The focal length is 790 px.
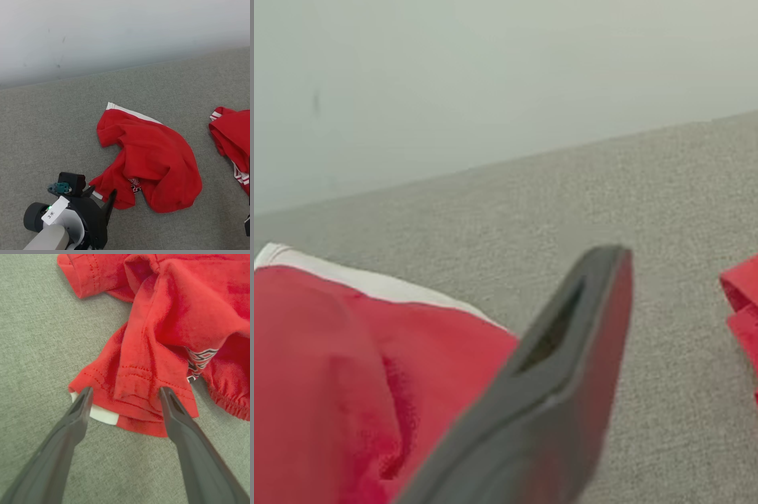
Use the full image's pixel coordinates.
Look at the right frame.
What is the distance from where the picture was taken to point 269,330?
0.23 meters

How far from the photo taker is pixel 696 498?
0.780 feet

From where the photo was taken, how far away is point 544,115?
24.77 inches

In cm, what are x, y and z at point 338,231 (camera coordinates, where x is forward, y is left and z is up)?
(45.3, 7.9, 1.2)

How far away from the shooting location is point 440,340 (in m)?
0.26

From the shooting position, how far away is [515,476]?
8.0 centimetres

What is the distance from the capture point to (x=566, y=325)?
97mm

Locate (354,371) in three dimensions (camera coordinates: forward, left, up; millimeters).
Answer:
(225, 35, -29)

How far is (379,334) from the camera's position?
0.838 ft

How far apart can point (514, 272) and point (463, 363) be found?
4.19 inches

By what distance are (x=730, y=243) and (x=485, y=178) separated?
16.9 cm

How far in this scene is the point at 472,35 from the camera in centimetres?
60.0

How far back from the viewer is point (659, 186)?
38.9 centimetres

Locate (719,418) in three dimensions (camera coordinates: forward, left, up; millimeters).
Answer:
(256, -66, -55)
